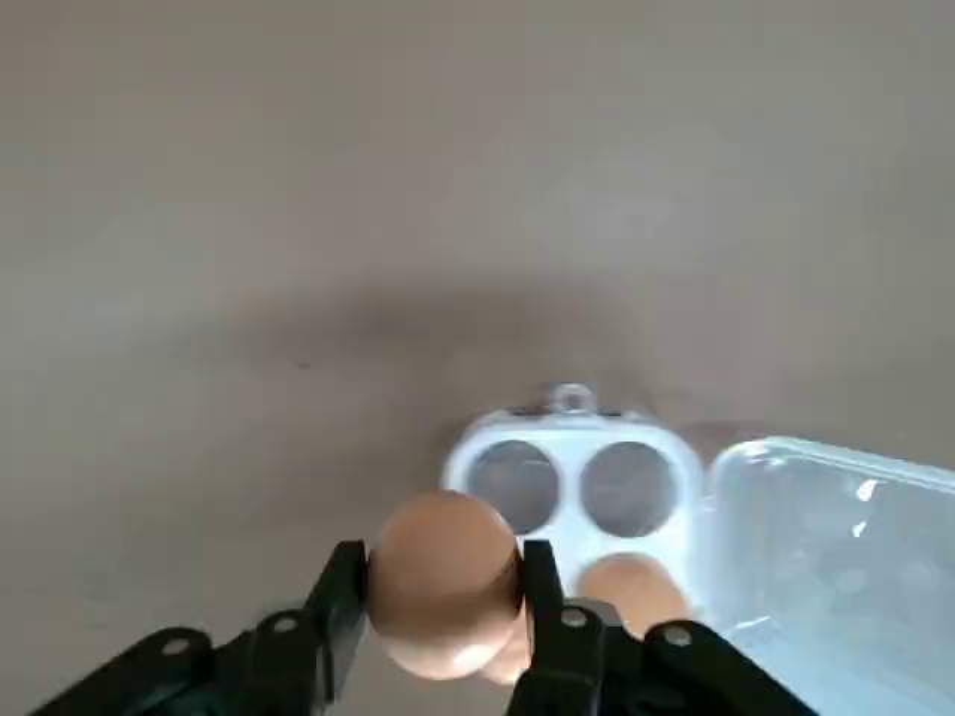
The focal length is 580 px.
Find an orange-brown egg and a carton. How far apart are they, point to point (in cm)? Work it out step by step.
Orange-brown egg: at (443, 573), depth ≈ 13.8 cm
Carton: at (597, 484), depth ≈ 23.5 cm
Gap across the image ≈ 5.7 cm
Depth gap = 23.5 − 13.8 = 9.7 cm
Total distance = √(gap across the image² + depth gap²) = √(5.7² + 9.7²) = 11.3 cm
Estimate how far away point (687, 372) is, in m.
0.246
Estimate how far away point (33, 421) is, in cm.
27.0
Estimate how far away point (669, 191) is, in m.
0.238
